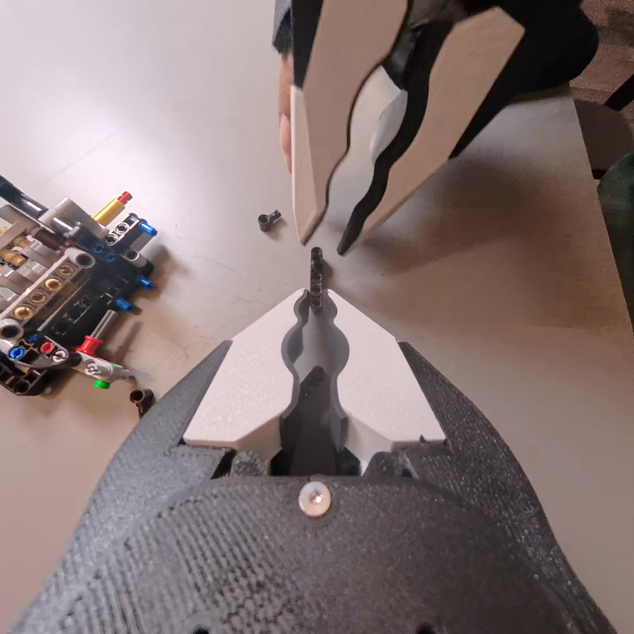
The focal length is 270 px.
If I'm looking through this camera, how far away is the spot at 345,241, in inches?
~5.5 in
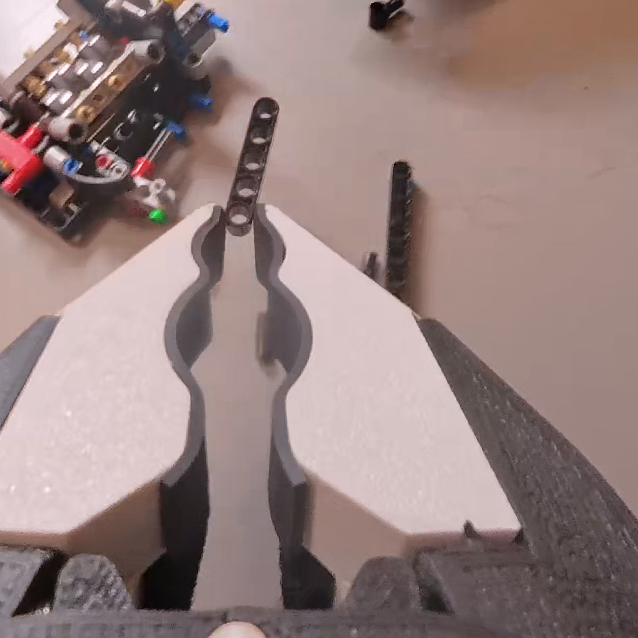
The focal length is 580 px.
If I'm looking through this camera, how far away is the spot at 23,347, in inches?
~3.3 in
